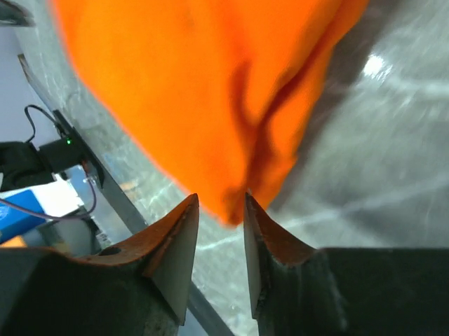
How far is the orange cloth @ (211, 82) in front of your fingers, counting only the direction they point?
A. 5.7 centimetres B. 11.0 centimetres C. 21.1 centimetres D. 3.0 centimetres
D. 3.0 centimetres
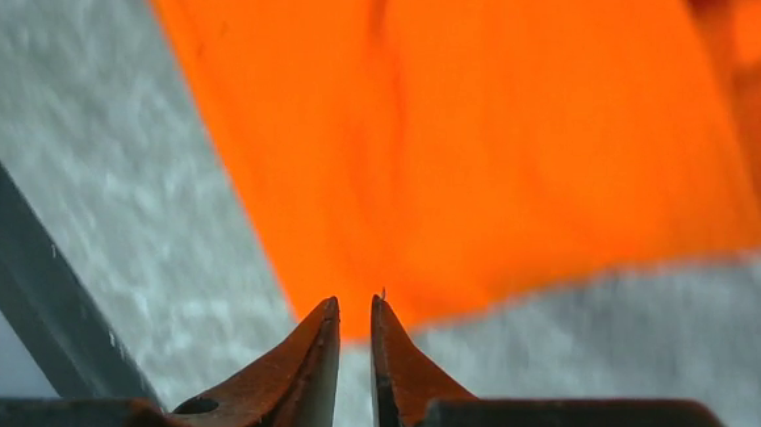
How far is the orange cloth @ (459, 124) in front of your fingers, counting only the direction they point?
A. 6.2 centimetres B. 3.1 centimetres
A. 6.2 centimetres
